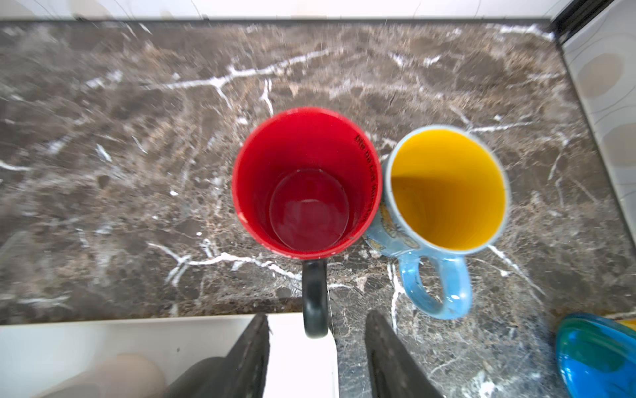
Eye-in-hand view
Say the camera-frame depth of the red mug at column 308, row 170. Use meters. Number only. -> 0.260
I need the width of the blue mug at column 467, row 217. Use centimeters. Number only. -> 7.4
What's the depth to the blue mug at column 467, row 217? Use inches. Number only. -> 6.9
